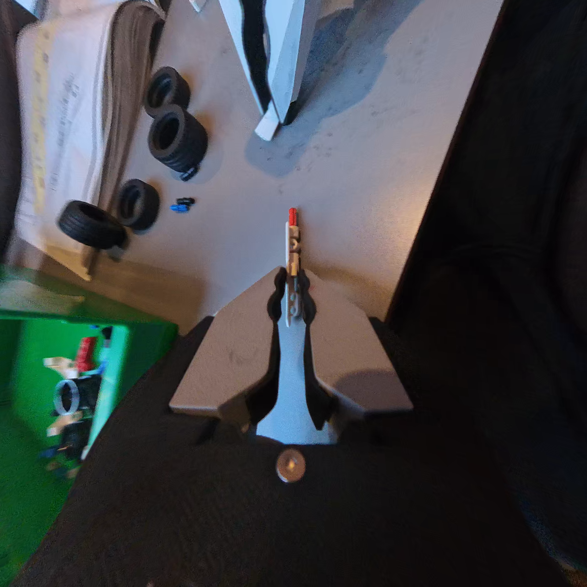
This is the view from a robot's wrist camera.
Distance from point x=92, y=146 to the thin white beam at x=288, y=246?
22.8 centimetres
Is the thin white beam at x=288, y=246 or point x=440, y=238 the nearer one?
the thin white beam at x=288, y=246
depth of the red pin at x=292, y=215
15.5 centimetres
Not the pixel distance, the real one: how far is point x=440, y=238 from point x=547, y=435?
16.9 centimetres
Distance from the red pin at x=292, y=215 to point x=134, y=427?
13.1 centimetres
